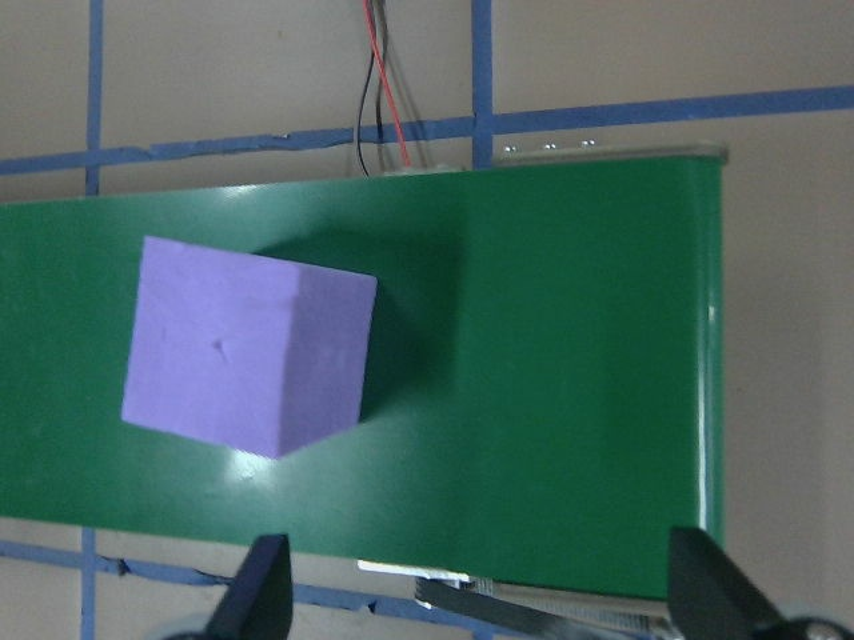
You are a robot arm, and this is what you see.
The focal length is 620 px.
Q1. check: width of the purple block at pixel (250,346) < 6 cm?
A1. nope

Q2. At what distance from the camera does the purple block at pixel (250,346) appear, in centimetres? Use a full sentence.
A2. The purple block at pixel (250,346) is at a depth of 19.5 cm.

